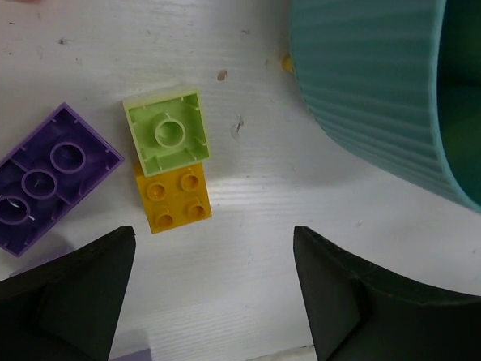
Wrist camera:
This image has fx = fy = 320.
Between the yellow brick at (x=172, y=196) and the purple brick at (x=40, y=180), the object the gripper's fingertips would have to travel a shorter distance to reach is the yellow brick.
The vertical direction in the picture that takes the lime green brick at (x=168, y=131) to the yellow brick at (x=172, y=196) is down.
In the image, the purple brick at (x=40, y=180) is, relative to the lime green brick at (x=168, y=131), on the left.
